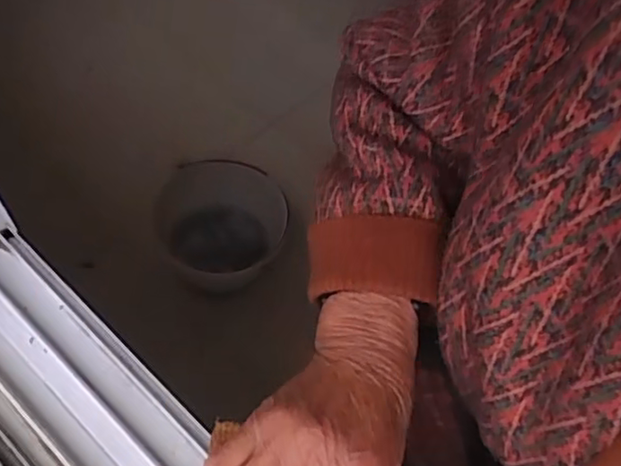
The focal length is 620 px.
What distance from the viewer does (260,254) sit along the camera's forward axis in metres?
1.451

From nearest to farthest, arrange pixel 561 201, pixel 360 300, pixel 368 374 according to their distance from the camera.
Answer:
pixel 561 201 < pixel 368 374 < pixel 360 300

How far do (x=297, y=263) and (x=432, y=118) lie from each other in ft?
3.563

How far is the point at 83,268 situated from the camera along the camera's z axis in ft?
4.646

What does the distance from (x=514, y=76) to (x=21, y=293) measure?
301 millimetres

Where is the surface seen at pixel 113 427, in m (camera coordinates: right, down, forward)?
(-0.108, 0.107, 0.340)

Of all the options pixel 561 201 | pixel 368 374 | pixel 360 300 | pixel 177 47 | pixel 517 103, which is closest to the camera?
pixel 561 201

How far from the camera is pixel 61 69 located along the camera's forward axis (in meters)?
1.795

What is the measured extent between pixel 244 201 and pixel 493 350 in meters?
1.141

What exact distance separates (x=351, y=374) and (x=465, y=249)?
0.083 m

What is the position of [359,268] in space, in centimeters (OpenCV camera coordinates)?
(2.6, 1.9, 33.1)

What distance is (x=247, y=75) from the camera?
2230 millimetres

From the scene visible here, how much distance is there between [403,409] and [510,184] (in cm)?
12.3

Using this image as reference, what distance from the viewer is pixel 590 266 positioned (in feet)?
0.797

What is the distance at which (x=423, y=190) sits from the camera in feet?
1.116

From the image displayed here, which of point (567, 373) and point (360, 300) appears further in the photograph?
point (360, 300)

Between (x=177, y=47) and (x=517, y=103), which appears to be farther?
(x=177, y=47)

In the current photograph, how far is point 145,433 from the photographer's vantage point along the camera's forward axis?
1.124 ft

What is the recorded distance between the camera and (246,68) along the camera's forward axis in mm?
2222

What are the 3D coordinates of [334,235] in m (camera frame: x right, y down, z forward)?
(0.013, 0.001, 0.351)

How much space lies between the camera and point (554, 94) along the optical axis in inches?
9.24

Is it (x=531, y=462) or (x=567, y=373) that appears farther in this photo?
(x=531, y=462)

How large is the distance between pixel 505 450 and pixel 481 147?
145 mm
